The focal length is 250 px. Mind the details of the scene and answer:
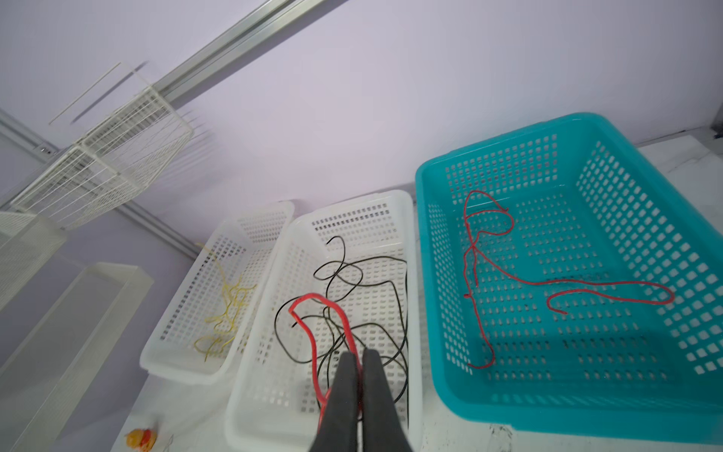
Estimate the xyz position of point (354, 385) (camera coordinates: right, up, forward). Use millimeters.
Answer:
(-1, -46, 75)

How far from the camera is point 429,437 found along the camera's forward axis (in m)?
0.31

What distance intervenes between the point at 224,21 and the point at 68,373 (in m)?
0.59

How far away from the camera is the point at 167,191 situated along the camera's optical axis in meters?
0.64

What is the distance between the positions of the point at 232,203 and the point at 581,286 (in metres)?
0.69

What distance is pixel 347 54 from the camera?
0.37 metres

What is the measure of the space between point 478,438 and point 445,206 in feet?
1.04

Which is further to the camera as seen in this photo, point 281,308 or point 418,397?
point 281,308

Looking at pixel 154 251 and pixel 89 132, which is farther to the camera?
pixel 154 251

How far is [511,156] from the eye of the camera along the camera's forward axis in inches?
16.22

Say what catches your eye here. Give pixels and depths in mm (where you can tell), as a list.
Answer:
- held red cable (311, 298)
- teal basket (508, 164): 420 mm

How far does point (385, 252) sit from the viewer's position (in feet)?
1.64

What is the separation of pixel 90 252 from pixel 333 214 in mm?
600

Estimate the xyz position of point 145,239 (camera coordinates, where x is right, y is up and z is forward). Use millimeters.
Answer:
(-592, -55, 711)

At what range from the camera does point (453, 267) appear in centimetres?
40.4

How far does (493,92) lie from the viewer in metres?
0.39

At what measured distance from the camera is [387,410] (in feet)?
0.22

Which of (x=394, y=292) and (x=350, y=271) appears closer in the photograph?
(x=394, y=292)
